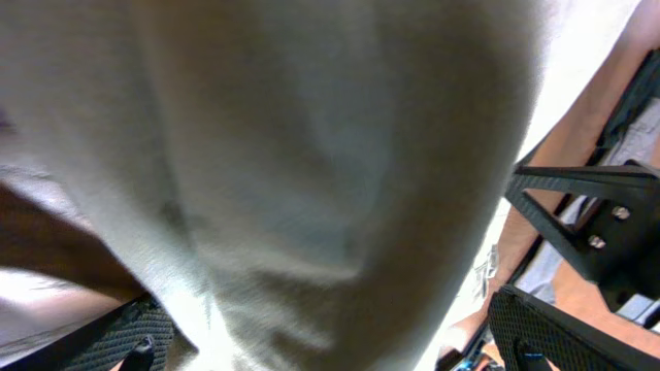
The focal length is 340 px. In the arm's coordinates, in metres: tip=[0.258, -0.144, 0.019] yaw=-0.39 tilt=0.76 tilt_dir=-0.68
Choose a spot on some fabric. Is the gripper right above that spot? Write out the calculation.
Fabric: pixel (294, 94)
Going straight down, the gripper lands at: (269, 245)
Gap right in the picture ~ 0.013 m
Gap up in the picture ~ 0.050 m
Picture right, in the arm's axes = (cos(yaw), sin(yaw)) = (cos(-0.39), sin(-0.39)) = (0.925, -0.380)
Picture up, in the arm's axes = (-sin(yaw), cos(yaw)) = (0.380, 0.925)
Move = gap right * picture right + gap up * picture up = 0.013 * (0.925, -0.380) + 0.050 * (0.380, 0.925) = (0.031, 0.041) m
Target = tip + move = (0.258, -0.144) + (0.031, 0.041) = (0.289, -0.103) m
Length of the move = sqrt(0.031**2 + 0.041**2) = 0.051 m
Lined up (within 0.02 m)? 0.051 >= 0.02, so no
